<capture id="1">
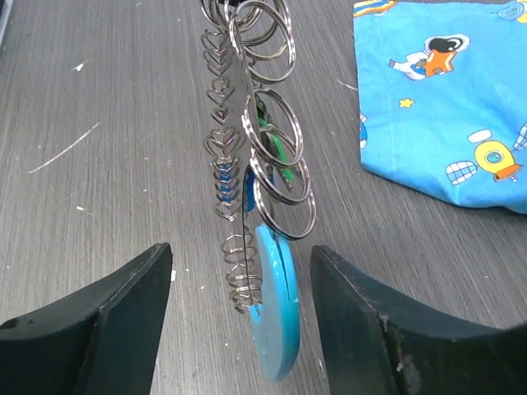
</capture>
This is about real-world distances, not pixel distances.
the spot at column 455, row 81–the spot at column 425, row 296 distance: 197 mm
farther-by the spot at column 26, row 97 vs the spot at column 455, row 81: 56 mm
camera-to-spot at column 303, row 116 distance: 361 mm
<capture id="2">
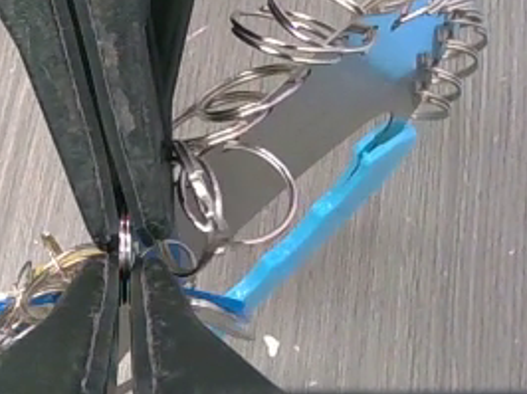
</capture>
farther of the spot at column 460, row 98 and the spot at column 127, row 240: the spot at column 460, row 98
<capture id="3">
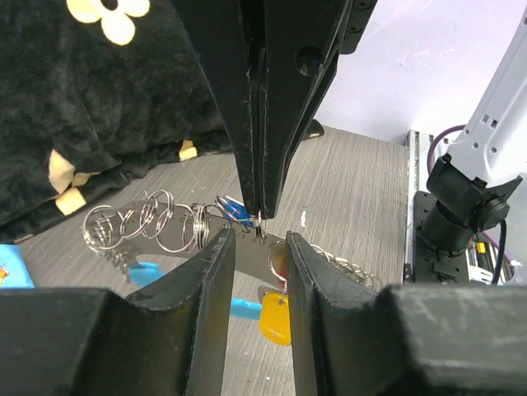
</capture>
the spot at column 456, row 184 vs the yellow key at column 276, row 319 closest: the yellow key at column 276, row 319
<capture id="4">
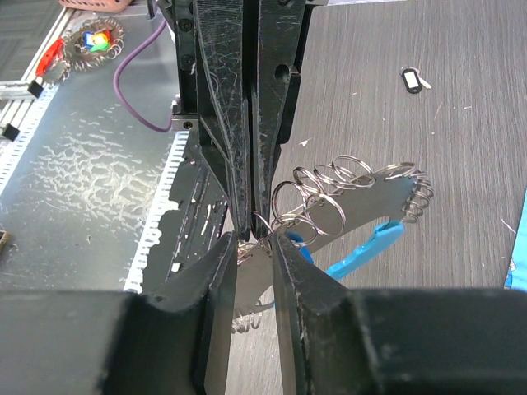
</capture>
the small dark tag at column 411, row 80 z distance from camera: 515 mm
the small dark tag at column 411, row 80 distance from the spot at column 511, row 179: 209 mm
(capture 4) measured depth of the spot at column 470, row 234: 407 mm
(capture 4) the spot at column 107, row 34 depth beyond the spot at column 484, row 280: 345 mm
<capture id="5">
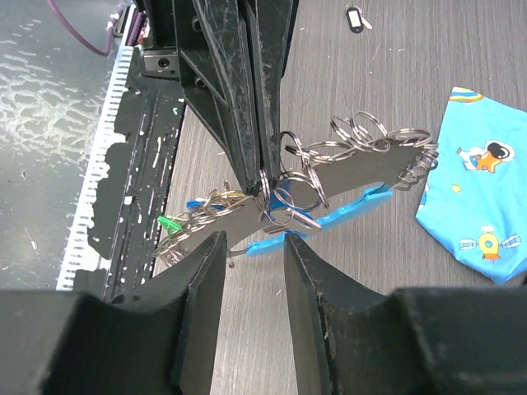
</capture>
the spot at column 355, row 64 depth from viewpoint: 523 mm
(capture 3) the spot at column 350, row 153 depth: 623 mm
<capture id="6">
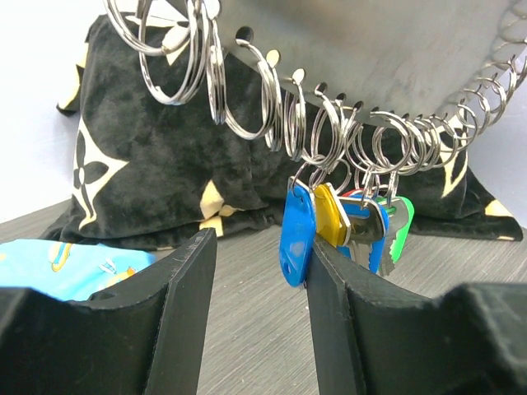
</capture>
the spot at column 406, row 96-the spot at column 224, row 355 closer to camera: the spot at column 406, row 96
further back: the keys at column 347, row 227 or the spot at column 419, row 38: the keys at column 347, row 227
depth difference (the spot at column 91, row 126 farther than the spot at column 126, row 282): 343 mm
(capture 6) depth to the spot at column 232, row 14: 65 mm
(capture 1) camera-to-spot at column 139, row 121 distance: 374 mm
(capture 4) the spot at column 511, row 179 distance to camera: 422 mm
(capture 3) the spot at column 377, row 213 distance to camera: 512 mm
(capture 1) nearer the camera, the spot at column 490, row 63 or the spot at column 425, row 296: the spot at column 425, row 296
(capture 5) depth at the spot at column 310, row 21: 544 mm
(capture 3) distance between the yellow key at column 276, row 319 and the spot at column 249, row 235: 57 mm
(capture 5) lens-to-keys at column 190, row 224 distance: 172 mm
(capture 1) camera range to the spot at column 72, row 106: 392 mm
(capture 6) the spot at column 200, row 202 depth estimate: 447 mm
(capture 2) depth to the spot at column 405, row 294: 415 mm
